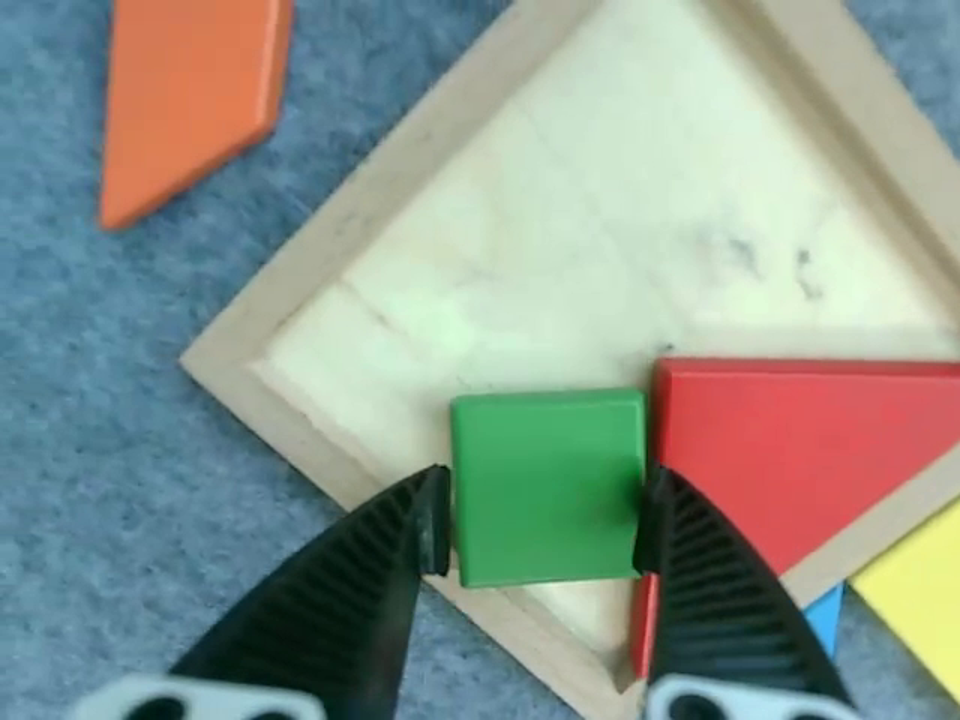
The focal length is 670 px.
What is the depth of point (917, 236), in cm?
11.5
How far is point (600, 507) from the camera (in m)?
0.122
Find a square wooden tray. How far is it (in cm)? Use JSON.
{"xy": [342, 228], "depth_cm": 11.1}
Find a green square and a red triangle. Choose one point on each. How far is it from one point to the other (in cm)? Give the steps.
Green square: pixel (548, 480), depth ≈ 12.1 cm
Red triangle: pixel (795, 441), depth ≈ 12.1 cm
Gap across the image ≈ 4.5 cm
Depth gap = 12.1 - 12.1 = 0.0 cm
Straight-line distance = sqrt(gap across the image^2 + depth gap^2) = sqrt(4.5^2 + 0.0^2) = 4.5 cm
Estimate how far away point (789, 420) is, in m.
0.120
